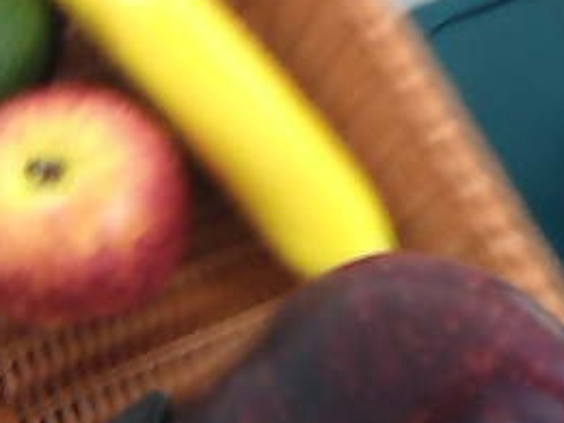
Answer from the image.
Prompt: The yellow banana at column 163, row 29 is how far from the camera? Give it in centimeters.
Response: 31.6 cm

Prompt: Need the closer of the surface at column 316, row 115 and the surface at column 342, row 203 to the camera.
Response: the surface at column 342, row 203

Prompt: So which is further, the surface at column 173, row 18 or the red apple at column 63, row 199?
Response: the surface at column 173, row 18

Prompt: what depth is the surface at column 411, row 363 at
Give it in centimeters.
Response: 9.6 cm

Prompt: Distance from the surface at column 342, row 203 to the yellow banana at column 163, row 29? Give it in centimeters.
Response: 8.0 cm

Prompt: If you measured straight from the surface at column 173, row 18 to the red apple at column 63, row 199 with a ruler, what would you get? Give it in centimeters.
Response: 7.6 cm

